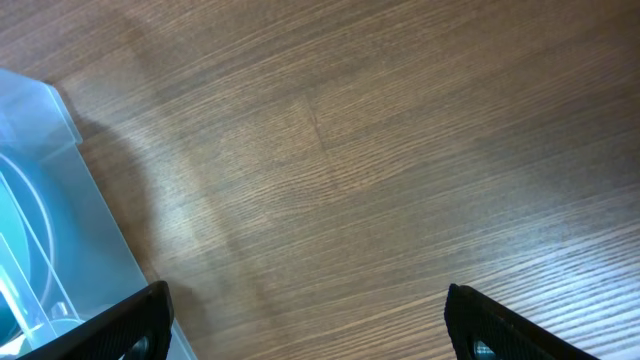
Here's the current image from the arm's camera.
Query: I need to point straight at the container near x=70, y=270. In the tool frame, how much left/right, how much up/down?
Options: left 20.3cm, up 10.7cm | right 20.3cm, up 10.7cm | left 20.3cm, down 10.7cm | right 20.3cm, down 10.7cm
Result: left 20.3cm, down 10.7cm
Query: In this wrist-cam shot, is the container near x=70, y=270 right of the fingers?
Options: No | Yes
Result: No
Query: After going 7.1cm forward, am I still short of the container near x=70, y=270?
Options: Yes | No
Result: Yes
